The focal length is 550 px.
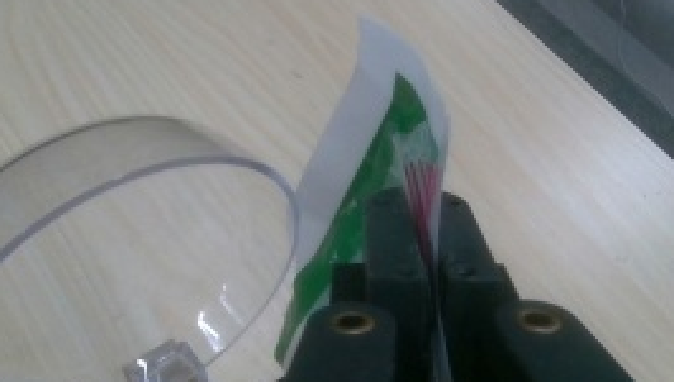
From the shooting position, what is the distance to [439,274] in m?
0.085

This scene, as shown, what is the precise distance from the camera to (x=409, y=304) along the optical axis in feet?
0.260

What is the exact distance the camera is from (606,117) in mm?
405

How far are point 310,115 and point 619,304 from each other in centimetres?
21.8

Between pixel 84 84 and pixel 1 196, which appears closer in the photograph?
pixel 1 196

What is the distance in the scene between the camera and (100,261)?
0.267 meters

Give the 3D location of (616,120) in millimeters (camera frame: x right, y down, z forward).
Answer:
(211, -53, 406)

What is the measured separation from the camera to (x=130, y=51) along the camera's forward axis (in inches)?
13.65

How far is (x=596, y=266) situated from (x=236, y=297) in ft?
0.838

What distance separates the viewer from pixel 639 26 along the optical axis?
164.1 cm

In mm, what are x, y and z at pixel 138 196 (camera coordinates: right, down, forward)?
(-102, 3, 288)

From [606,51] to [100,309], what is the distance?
1615 mm

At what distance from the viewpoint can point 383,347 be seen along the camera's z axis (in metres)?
0.066

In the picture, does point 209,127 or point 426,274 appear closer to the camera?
point 426,274

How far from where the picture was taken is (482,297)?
0.079 meters

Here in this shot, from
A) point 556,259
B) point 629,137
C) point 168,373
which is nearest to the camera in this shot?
point 168,373

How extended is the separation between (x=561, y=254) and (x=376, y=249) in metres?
0.272

